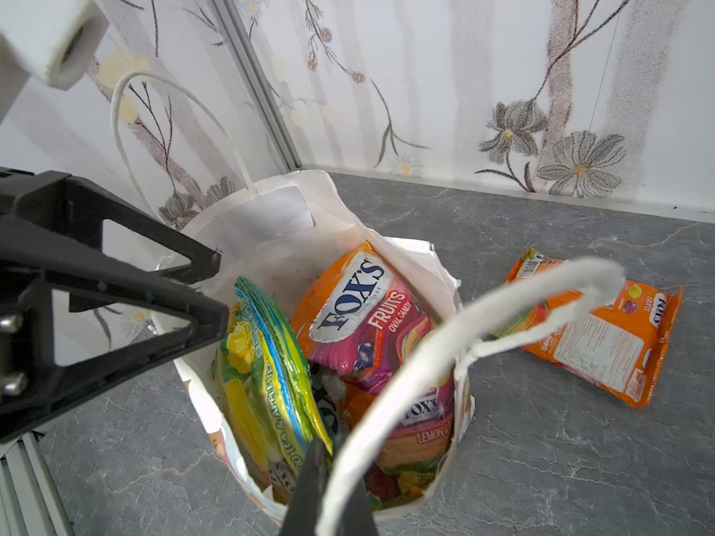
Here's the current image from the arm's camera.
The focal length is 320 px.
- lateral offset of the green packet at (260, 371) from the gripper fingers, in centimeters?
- 3.5 centimeters to the left
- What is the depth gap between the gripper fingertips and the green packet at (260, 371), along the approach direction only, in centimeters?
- 7.2 centimeters
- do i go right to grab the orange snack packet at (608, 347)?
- yes
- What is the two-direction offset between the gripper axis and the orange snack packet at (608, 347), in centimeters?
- 28.5 centimeters to the right, 12.0 centimeters down
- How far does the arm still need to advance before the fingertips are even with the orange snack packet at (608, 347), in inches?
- 7.6 inches
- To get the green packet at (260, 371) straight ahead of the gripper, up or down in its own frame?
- down
